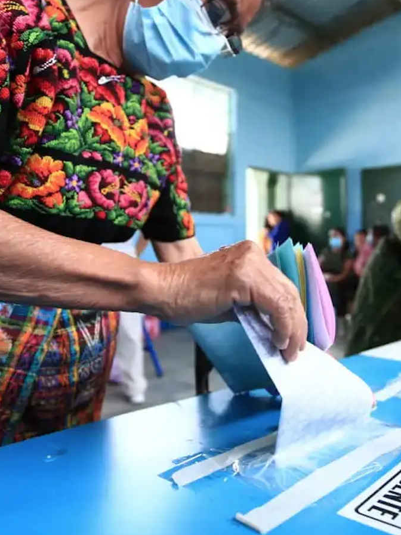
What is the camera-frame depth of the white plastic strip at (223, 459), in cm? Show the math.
Edge pixels: (172, 481), (276, 436)
Actual size parallel to the image plane ≈ 12.1 cm
Size in the image = √((276 − 172)² + (481 − 436)²) = 113 px
Focal length ≈ 500 px
Distance = focal length × actual size / size in the image = 500 × 12.1 / 113 = 53.5 cm
